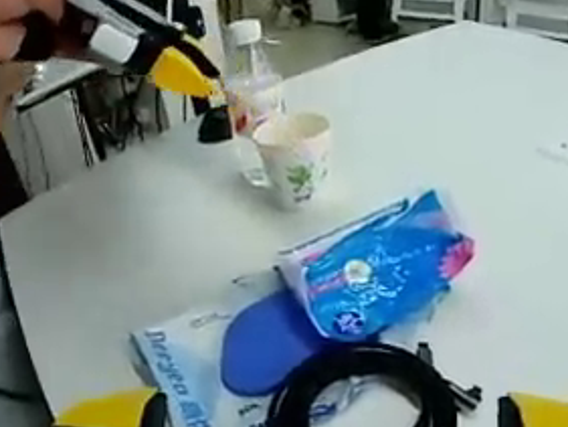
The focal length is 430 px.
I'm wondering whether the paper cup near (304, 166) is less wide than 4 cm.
No.
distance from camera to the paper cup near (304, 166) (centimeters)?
Roughly 39.4 cm.
